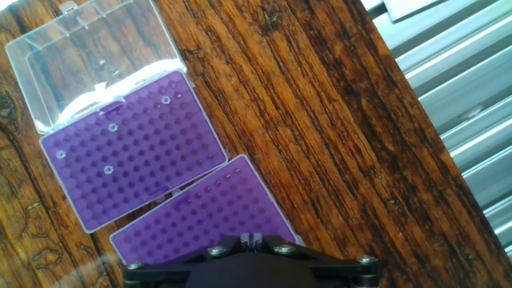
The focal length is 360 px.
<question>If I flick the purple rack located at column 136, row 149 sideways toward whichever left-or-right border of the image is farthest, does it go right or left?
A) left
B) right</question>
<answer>B</answer>
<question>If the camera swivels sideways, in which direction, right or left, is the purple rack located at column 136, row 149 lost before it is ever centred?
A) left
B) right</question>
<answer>B</answer>
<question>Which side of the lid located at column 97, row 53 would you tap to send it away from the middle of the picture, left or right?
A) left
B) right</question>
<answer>B</answer>
